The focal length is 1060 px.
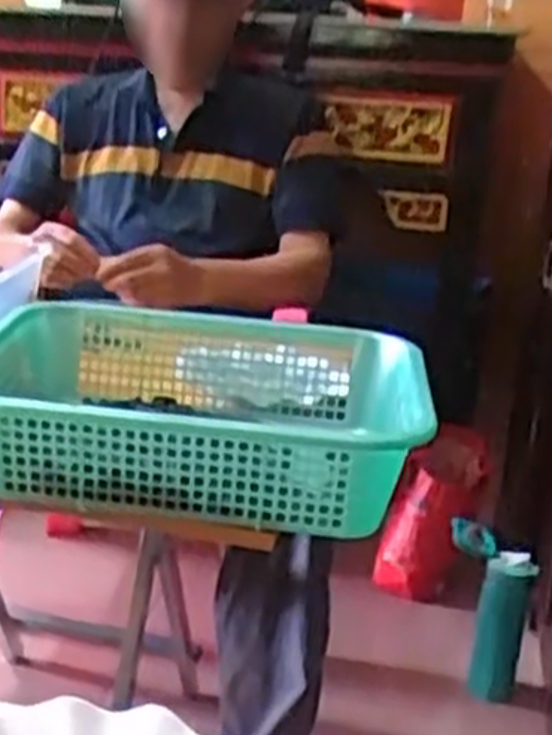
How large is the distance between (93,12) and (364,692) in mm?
1200

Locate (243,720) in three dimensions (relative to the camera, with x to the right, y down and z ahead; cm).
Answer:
(-3.5, 38.8, 114.5)

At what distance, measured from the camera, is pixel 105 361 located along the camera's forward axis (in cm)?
106.8

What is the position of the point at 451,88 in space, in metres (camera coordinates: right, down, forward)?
(0.305, -0.489, 1.911)

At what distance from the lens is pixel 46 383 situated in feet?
3.391

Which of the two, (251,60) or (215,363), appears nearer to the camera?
(215,363)

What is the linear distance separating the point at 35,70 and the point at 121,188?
1.509ft

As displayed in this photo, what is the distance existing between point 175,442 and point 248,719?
481mm

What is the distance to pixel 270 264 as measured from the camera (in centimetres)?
155.0

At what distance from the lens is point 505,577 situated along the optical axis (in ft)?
4.809

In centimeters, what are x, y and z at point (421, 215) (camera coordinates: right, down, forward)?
(26.2, -27.5, 195.9)

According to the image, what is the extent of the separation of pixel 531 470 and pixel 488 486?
0.253 ft

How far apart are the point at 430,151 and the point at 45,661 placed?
1.042 metres

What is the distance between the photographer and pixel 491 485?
1.878 meters

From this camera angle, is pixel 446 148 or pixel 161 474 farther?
pixel 446 148

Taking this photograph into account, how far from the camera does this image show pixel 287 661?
1.102 m

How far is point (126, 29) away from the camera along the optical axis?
185.2 centimetres

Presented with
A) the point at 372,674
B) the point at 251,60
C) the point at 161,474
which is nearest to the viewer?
the point at 161,474

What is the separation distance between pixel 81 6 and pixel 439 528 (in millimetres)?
1059

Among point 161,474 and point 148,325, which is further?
point 148,325

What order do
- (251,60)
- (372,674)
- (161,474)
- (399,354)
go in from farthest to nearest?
1. (251,60)
2. (372,674)
3. (399,354)
4. (161,474)

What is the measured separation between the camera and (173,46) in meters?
1.542

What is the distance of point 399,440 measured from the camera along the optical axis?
76.6 centimetres
